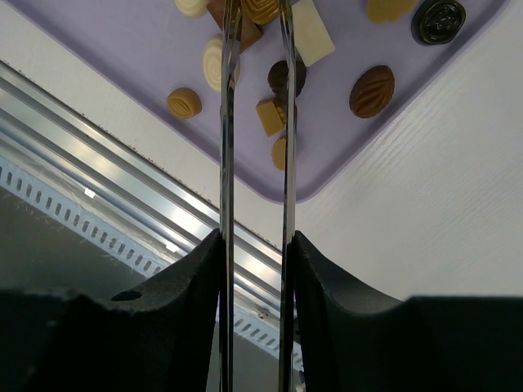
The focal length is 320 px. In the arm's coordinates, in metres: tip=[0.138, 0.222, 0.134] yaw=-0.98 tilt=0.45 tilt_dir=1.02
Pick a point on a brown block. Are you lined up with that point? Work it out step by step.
Brown block: pixel (251, 33)
Spot straight below the gripper: (286, 158)
Offset right in the image ≈ -0.027 m
Offset up in the image ≈ 0.085 m
Image right, in the arm's axes = (cos(yaw), sin(yaw)) = (cos(-0.98), sin(-0.98)) = (0.557, -0.830)
Image up, in the arm's axes = (-sin(yaw), cos(yaw)) = (0.830, 0.557)
Move = offset right * image right + offset up * image up = -0.027 * (0.557, -0.830) + 0.085 * (0.830, 0.557) = (0.056, 0.070) m
Goal = tip + move = (0.138, 0.222) + (0.056, 0.070) = (0.194, 0.292) m
Length of the move = sqrt(0.056^2 + 0.070^2) = 0.090 m
Lined up (within 0.02 m)? 0.090 >= 0.02, so no
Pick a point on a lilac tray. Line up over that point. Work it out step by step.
Lilac tray: pixel (139, 42)
Spot straight below the gripper: (286, 158)
Offset right in the image ≈ -0.115 m
Offset up in the image ≈ 0.078 m
Image right, in the arm's axes = (cos(yaw), sin(yaw)) = (cos(-0.98), sin(-0.98)) = (0.557, -0.830)
Image up, in the arm's axes = (-sin(yaw), cos(yaw)) = (0.830, 0.557)
Move = offset right * image right + offset up * image up = -0.115 * (0.557, -0.830) + 0.078 * (0.830, 0.557) = (0.001, 0.139) m
Goal = tip + move = (0.138, 0.222) + (0.001, 0.139) = (0.139, 0.361) m
Length of the move = sqrt(0.001^2 + 0.139^2) = 0.139 m
Lined up before the move (within 0.02 m)? 0.139 >= 0.02, so no
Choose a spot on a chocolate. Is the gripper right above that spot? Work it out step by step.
Chocolate: pixel (438, 20)
Spot straight below the gripper: (286, 158)
Offset right in the image ≈ 0.085 m
Offset up in the image ≈ 0.092 m
Image right, in the arm's axes = (cos(yaw), sin(yaw)) = (cos(-0.98), sin(-0.98)) = (0.557, -0.830)
Image up, in the arm's axes = (-sin(yaw), cos(yaw)) = (0.830, 0.557)
Move = offset right * image right + offset up * image up = 0.085 * (0.557, -0.830) + 0.092 * (0.830, 0.557) = (0.124, -0.019) m
Goal = tip + move = (0.138, 0.222) + (0.124, -0.019) = (0.262, 0.203) m
Length of the move = sqrt(0.124^2 + (-0.019)^2) = 0.125 m
Lined up (within 0.02 m)? 0.125 >= 0.02, so no
